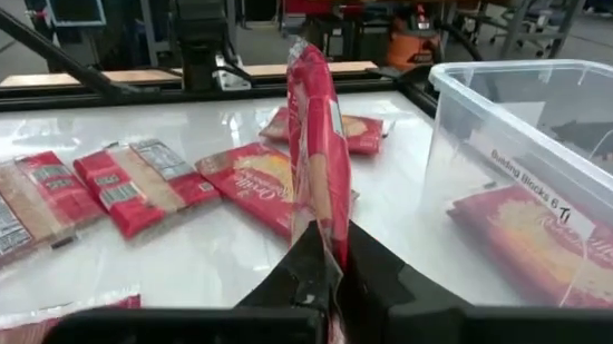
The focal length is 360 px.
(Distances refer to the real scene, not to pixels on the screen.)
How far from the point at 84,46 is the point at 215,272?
248.7cm

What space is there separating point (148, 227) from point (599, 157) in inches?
16.71

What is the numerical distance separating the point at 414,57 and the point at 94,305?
2885mm

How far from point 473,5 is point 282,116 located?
3.471 meters

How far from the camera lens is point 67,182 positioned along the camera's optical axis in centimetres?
36.1

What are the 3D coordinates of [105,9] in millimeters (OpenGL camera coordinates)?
(-1248, 1009, -2151)

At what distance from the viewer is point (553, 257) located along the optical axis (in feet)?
0.781

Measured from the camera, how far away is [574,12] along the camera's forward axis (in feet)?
10.354

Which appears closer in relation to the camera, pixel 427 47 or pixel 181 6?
pixel 181 6

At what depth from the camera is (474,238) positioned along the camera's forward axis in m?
0.327

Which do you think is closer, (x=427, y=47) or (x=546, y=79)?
(x=546, y=79)

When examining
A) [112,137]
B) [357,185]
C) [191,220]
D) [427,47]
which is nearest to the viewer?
[191,220]

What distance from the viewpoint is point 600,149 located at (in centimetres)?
34.2

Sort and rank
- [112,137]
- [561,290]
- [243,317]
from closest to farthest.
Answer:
[243,317] → [561,290] → [112,137]

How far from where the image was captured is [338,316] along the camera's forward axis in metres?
0.091

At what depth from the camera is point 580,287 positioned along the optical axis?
0.223 meters

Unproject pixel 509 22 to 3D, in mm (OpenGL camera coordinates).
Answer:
(1776, 1308, -3200)

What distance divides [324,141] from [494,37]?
3955mm

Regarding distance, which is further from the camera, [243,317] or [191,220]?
[191,220]

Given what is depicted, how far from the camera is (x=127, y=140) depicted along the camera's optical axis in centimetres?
46.0

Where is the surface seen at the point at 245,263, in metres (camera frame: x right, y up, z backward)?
(-0.053, -0.079, -0.307)

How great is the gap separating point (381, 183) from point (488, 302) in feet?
0.552

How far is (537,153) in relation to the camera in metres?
0.216
